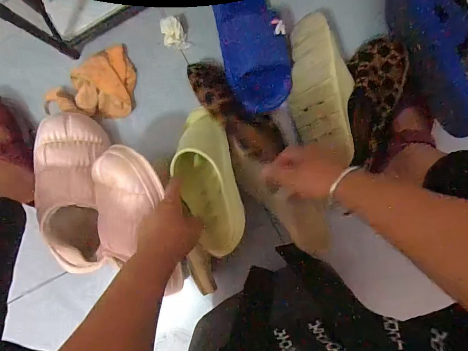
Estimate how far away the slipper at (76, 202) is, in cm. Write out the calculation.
Edges: (74, 112), (68, 272)
Real span parallel to the image plane ≈ 27.2 cm
Span in pixels = √((74 − 68)² + (272 − 112)²) = 160 px
Focal length ≈ 320 px
Depth = focal length × real span ÷ span in pixels = 320 × 27.2 ÷ 160 = 54.4 cm
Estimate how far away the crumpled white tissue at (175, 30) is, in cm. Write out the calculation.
Edges: (169, 15), (179, 49)
Real span parallel to the image plane ≈ 6.4 cm
Span in pixels = √((179 − 169)² + (49 − 15)²) = 35 px
Depth = focal length × real span ÷ span in pixels = 320 × 6.4 ÷ 35 = 58.5 cm
